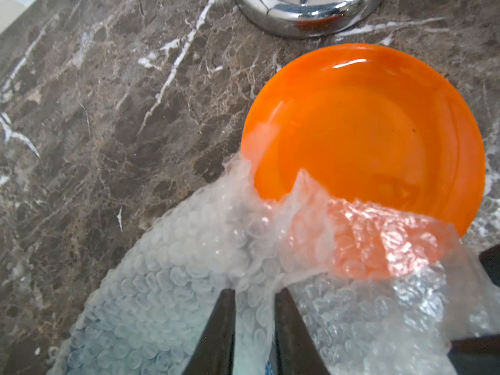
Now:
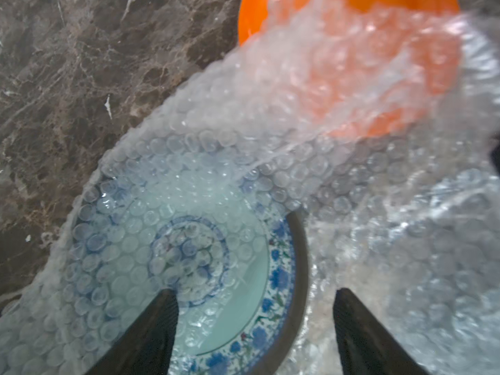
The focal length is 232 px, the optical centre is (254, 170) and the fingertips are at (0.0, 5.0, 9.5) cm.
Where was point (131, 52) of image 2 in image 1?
[145, 164]
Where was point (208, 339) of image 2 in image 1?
out of view
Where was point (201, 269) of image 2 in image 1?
out of view
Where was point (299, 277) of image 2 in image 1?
out of view
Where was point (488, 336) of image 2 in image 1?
out of view
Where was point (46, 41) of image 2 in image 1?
[74, 153]
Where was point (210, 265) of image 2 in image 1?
out of view
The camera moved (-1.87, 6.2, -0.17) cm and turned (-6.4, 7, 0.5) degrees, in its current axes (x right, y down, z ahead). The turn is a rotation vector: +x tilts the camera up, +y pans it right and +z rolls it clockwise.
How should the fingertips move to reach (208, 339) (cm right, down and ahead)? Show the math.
Same point in image 1: out of view, so can't triangulate
Estimated depth ≈ 14.0 cm
Right of the camera ≈ -2.8 cm
Down from the camera ≈ 9.6 cm
From the fingertips = (right, down, depth) − fingertips = (-2.8, 9.6, 14.0) − (0.0, 5.0, 9.5) = (-2.8, 4.6, 4.5) cm
Between the fingers? no
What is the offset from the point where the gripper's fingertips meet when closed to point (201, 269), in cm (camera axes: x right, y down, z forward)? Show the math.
Same point in image 1: out of view, so can't triangulate
Estimated depth ≈ 14.7 cm
Right of the camera ≈ -3.4 cm
Down from the camera ≈ 5.9 cm
From the fingertips = (right, down, depth) − fingertips = (-3.4, 5.9, 14.7) − (0.0, 5.0, 9.5) = (-3.4, 0.9, 5.2) cm
Between the fingers? no
